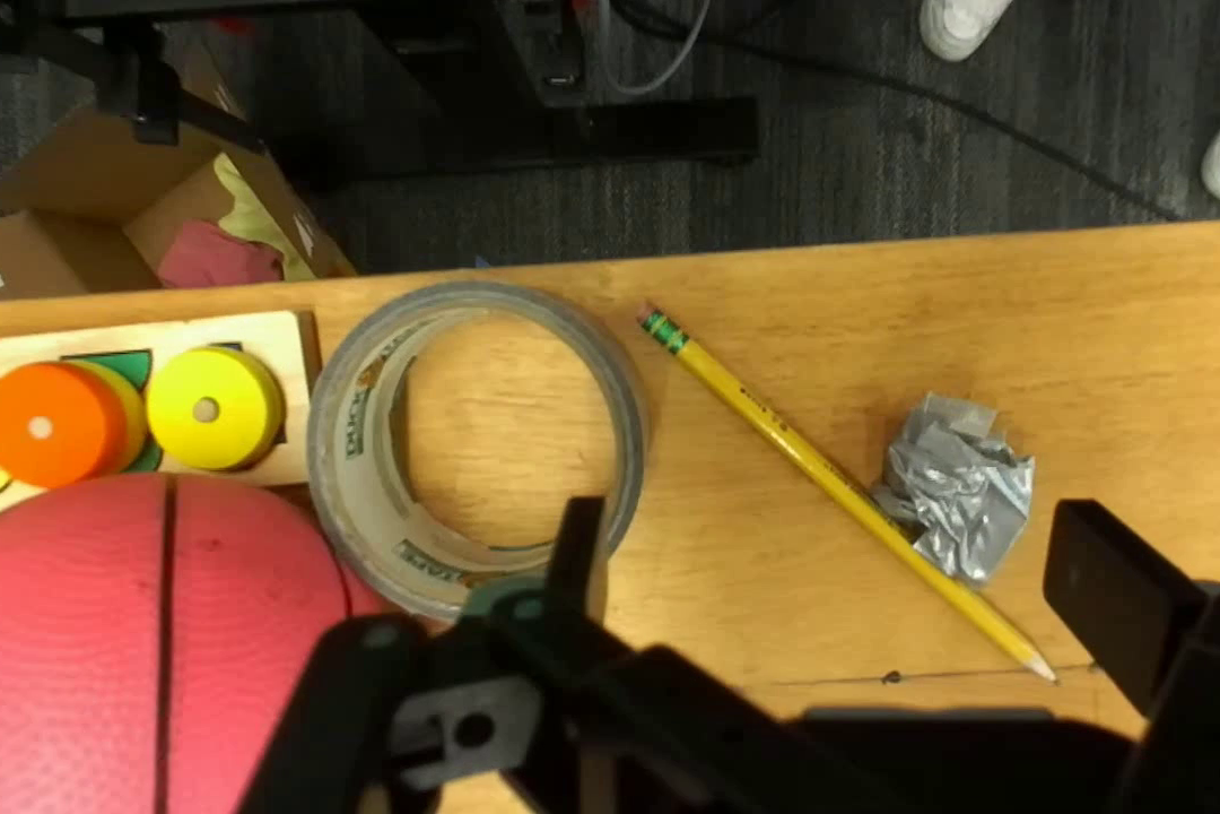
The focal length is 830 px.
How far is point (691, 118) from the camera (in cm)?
106.3
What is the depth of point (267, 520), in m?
0.21
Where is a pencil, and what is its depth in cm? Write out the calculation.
Position in the image: (848, 495)
Edge pixels: (642, 309), (1057, 682)
Apparent size = sqrt((1057 - 642)^2 + (682 - 309)^2) = 558 px
Real size ≈ 18.2 cm
Depth = focal length * real size / apparent size = 830 * 18.2 / 558 = 27.1 cm
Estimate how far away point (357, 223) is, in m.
1.12
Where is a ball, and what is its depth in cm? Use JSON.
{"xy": [151, 589], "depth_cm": 18.1}
